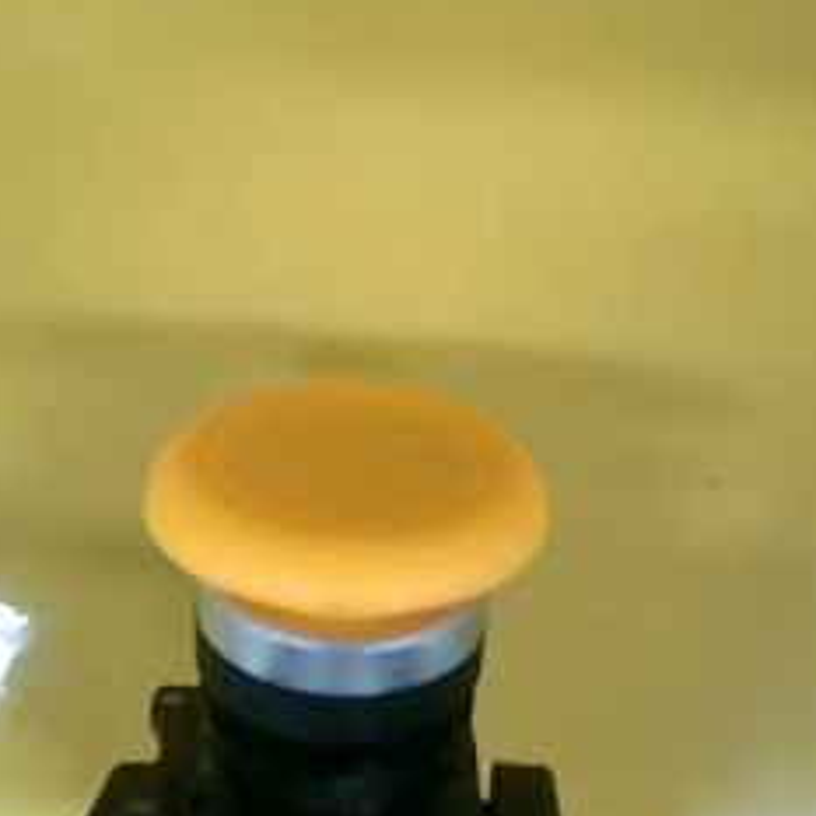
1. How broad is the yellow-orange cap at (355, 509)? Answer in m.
0.036 meters
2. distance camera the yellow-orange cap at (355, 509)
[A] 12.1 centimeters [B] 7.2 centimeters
A
